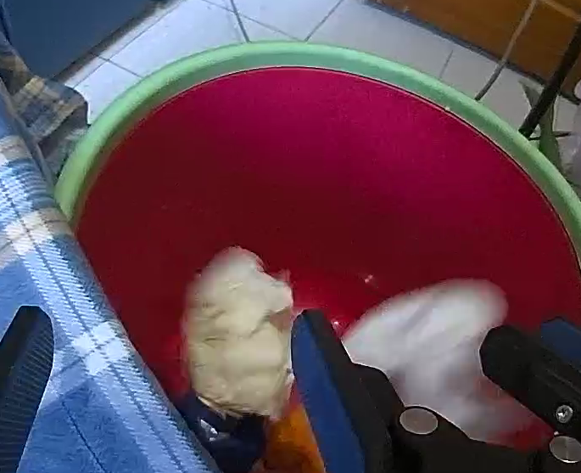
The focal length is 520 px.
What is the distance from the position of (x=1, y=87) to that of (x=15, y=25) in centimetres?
65.1

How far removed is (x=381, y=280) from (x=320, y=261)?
4.9cm

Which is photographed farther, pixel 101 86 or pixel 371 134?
pixel 101 86

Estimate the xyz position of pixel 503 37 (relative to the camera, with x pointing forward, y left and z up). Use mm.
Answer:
(1082, -512, 433)

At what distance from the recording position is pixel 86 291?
5.98 inches

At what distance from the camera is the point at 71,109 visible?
1.228 feet

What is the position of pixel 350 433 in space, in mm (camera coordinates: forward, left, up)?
(84, -11, -33)

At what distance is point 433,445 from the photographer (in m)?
0.078

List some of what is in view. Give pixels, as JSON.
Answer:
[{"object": "white wad", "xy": [433, 332]}, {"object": "cream wad", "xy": [240, 332]}]

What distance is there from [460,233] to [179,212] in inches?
6.68

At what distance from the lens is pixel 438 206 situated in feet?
1.022

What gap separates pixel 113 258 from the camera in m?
0.250

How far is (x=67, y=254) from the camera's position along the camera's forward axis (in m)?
0.157

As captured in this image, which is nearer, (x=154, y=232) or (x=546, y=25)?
(x=154, y=232)

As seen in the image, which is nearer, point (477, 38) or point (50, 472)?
point (50, 472)

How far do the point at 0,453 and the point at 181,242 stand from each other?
248 millimetres

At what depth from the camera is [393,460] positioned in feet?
0.259

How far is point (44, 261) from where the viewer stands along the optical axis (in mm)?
154
